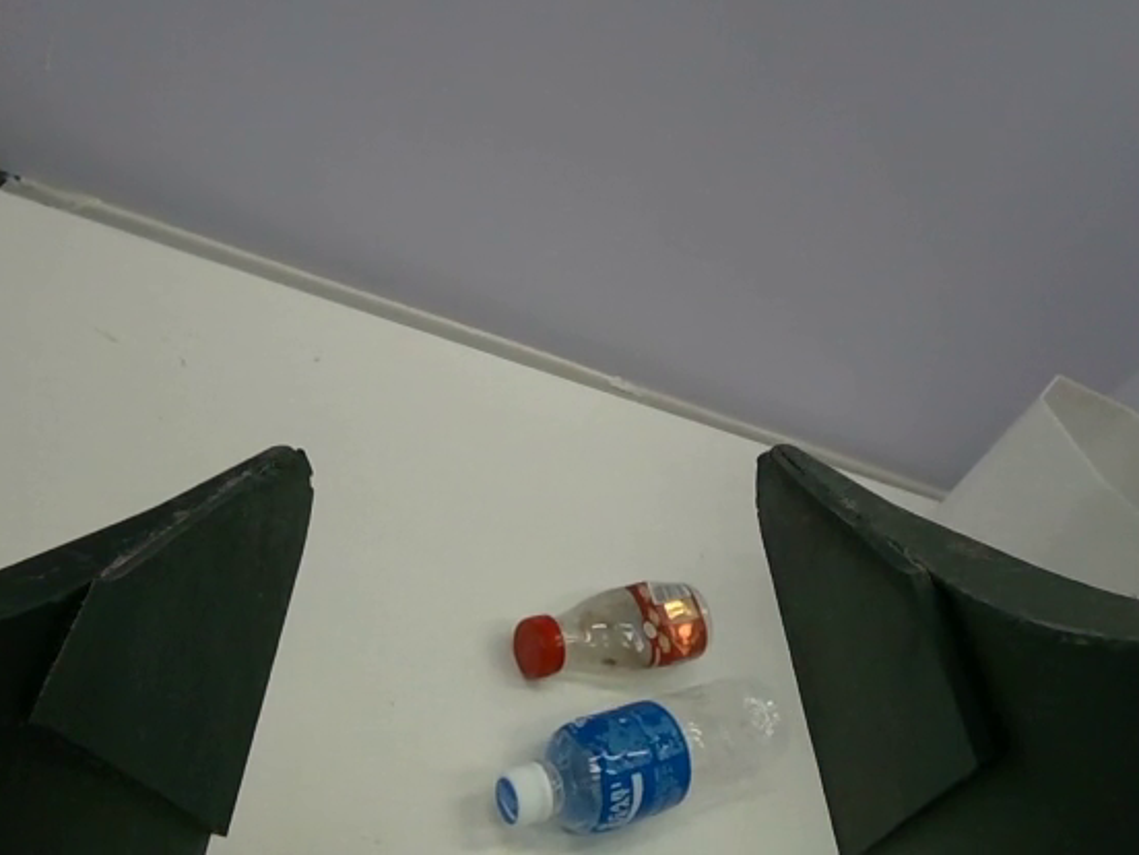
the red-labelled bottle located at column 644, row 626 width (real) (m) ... 0.051
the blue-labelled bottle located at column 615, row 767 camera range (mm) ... 456
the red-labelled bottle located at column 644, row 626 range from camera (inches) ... 22.3
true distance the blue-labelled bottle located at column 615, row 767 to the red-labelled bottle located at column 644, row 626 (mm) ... 121
